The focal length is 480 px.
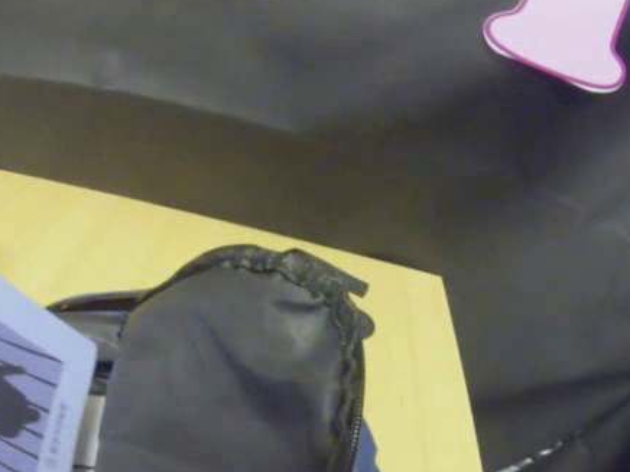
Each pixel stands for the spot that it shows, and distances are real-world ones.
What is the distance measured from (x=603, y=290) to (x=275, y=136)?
1.712ft

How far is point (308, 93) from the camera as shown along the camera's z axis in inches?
21.41

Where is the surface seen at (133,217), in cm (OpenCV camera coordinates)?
(-26.3, -4.0, 66.5)

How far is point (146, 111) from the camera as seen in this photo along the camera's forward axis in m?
0.583

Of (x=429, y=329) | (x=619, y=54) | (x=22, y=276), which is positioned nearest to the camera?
(x=619, y=54)

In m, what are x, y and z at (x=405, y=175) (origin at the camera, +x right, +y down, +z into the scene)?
(0.113, -0.091, 0.596)

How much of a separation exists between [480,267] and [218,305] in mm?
550

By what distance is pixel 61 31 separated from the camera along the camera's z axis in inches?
20.69

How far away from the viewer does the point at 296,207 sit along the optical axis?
0.660 meters

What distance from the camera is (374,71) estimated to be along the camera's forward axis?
1.692ft

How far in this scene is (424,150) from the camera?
0.567m

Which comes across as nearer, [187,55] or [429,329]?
[187,55]

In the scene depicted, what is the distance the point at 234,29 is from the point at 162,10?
0.100m

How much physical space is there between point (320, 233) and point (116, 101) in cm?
35.5

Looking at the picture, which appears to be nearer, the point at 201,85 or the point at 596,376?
the point at 201,85

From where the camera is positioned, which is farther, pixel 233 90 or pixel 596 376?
pixel 596 376

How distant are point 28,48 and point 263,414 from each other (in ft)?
2.197

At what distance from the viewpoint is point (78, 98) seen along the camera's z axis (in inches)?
22.78

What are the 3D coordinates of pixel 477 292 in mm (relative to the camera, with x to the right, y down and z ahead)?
(243, 88, 677)

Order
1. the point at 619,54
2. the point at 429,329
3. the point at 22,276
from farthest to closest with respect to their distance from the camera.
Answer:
the point at 429,329
the point at 22,276
the point at 619,54

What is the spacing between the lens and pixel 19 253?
1.763 ft

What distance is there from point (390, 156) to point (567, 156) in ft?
0.725

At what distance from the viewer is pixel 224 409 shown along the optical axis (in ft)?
0.504
